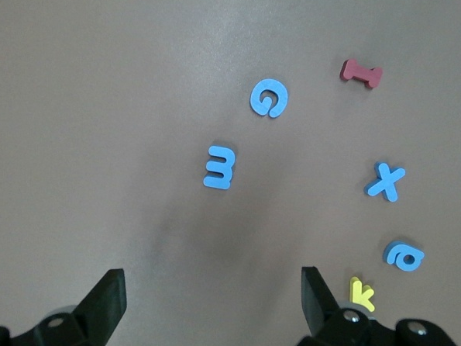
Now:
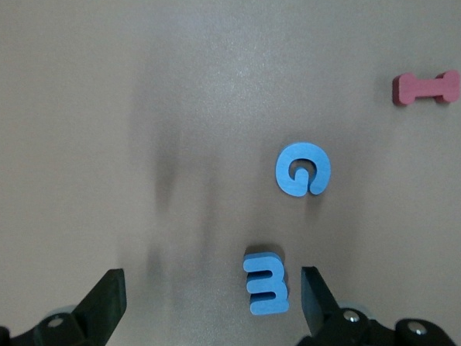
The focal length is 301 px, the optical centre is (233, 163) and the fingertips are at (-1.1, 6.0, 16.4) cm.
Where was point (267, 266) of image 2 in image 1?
[225, 154]
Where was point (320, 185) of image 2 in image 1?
[277, 111]
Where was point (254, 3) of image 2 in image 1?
out of view
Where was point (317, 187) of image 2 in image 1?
[274, 112]
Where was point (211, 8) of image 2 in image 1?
out of view
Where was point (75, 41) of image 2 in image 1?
out of view
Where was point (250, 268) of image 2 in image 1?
[213, 153]
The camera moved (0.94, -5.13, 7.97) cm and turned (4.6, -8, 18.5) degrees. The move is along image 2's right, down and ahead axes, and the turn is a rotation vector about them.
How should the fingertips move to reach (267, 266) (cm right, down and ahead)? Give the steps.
Match in image 1: (225, 154)
Lens distortion: small
Corrected for the turn = (225, 154) rotated by (-4.6, 8, -18.5) degrees = (268, 174)
Parallax in y = 174 - 266 = -92 px
Pixels from centre = 174 - 163 = 11 px
Depth = (focal length × move down - pixels from centre × move ahead) / parallax = (301 × (-5.13) - 11 × 7.97) / (-92) = (-1544.13 - 87.67) / (-92) = -1631.8 / (-92) = 17.7 cm
Right of the camera = (x - centre x) × depth / focal length = (267 - 233) × 17.7 / 301 = 2.0 cm
Down from the camera = (y - centre y) × depth / focal length = (266 - 163) × 17.7 / 301 = 6.1 cm
From the fingertips = (right, down, depth) - fingertips = (2.0, 6.1, 17.7) - (-1.1, 6.0, 16.4) = (3.1, 0.1, 1.3) cm
Between the fingers? maybe
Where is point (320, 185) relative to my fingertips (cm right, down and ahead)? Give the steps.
Match in image 1: (277, 111)
Lens distortion: small
Corrected for the turn = (277, 111) rotated by (-4.6, 8, -18.5) degrees = (304, 116)
Parallax in y = 116 - 185 = -69 px
Pixels from centre = 116 - 163 = -47 px
Depth = (focal length × move down - pixels from centre × move ahead) / parallax = (301 × (-5.13) - (-47) × 7.97) / (-69) = (-1544.13 - (-374.59)) / (-69) = -1169.54 / (-69) = 16.9 cm
Right of the camera = (x - centre x) × depth / focal length = (320 - 233) × 16.9 / 301 = 4.9 cm
Down from the camera = (y - centre y) × depth / focal length = (185 - 163) × 16.9 / 301 = 1.2 cm
From the fingertips = (right, down, depth) - fingertips = (4.9, 1.2, 16.9) - (-1.1, 6.0, 16.4) = (6.0, -4.8, 0.5) cm
Between the fingers? no
